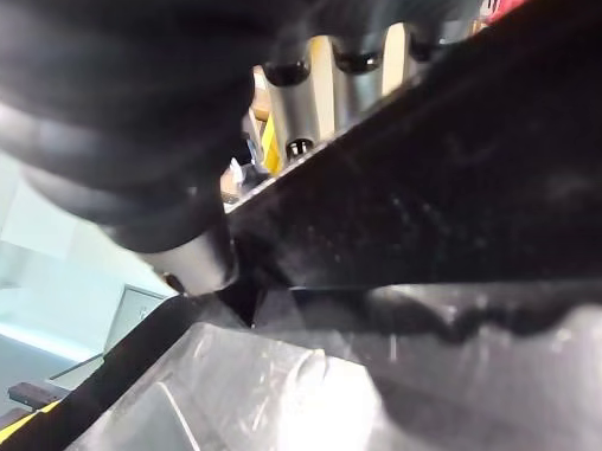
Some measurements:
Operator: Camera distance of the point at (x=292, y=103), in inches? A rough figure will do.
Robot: ~5 in
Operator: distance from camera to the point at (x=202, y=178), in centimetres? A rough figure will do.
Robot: ~9 cm
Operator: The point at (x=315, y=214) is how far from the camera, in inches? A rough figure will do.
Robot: ~4 in
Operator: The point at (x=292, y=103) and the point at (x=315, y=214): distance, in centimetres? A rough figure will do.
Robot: ~6 cm
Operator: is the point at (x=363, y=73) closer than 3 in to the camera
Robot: no
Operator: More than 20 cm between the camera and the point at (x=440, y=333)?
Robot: no
